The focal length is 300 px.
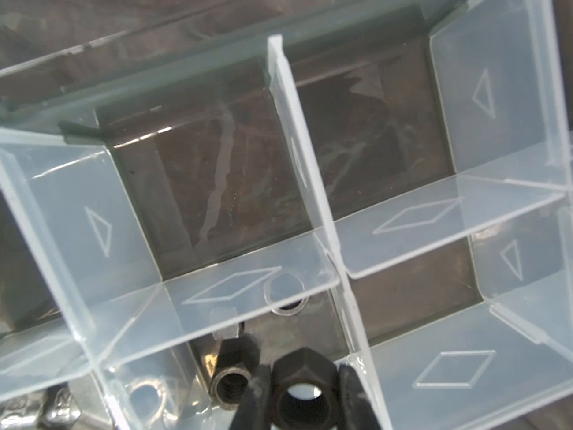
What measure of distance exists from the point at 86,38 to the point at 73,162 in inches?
2.24

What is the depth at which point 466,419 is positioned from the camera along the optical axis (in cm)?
10.0

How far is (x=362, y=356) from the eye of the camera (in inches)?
3.58

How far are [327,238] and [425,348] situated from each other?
3.56 inches

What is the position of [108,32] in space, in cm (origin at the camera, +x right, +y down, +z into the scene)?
(-7.1, -6.9, 12.2)

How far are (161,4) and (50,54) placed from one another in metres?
0.048

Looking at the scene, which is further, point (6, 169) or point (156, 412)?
point (156, 412)

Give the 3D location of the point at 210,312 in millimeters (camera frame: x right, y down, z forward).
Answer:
(-23, 28, 92)

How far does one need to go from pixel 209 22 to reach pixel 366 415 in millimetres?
140

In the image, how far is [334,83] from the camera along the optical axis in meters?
0.129

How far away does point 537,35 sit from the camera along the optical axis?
3.17 inches

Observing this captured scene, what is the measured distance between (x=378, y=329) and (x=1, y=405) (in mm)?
158

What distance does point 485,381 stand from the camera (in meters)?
0.110

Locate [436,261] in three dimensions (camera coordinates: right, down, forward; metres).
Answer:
(0.076, 0.022, 0.148)

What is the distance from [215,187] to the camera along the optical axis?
13.5 centimetres

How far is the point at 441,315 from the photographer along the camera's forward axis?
152 millimetres

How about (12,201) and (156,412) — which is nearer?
(12,201)

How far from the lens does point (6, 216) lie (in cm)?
13.0

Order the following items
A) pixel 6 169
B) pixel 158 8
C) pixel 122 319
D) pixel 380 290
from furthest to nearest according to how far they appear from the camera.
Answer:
pixel 380 290
pixel 158 8
pixel 122 319
pixel 6 169

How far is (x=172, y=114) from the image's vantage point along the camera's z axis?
125 mm

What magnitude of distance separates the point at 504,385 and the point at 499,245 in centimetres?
5.1

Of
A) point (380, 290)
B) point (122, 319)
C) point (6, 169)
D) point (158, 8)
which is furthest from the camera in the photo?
point (380, 290)

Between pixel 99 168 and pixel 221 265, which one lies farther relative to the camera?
pixel 221 265
